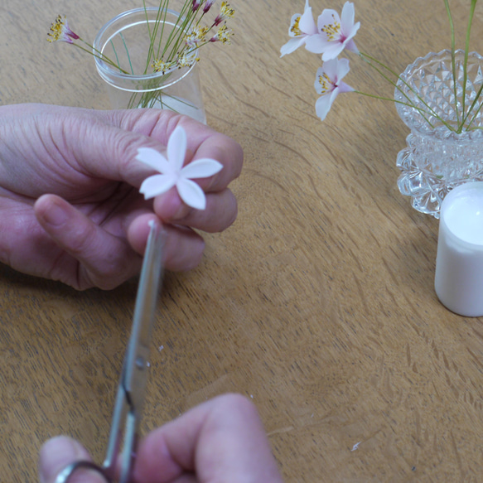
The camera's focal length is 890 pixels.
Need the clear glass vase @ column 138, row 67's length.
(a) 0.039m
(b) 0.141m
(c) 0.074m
(c)
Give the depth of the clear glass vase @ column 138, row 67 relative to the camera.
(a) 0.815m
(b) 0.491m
(b)
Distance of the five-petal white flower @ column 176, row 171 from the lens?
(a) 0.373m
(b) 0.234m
(a)
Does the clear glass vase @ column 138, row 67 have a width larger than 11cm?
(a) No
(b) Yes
(a)
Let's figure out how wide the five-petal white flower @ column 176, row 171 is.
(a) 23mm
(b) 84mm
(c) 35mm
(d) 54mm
(c)
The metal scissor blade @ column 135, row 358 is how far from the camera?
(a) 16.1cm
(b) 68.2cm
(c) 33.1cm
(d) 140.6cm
(c)
